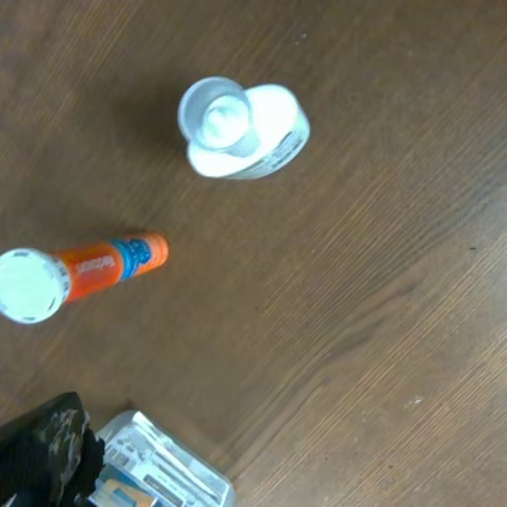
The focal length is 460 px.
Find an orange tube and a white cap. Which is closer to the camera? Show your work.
Orange tube: pixel (104, 262), depth ≈ 25.1 cm
White cap: pixel (30, 286), depth ≈ 20.6 cm
Compare the depths: 20.6 < 25.1
Answer: white cap
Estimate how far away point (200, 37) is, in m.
0.316
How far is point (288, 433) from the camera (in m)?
0.349
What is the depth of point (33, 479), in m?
0.074
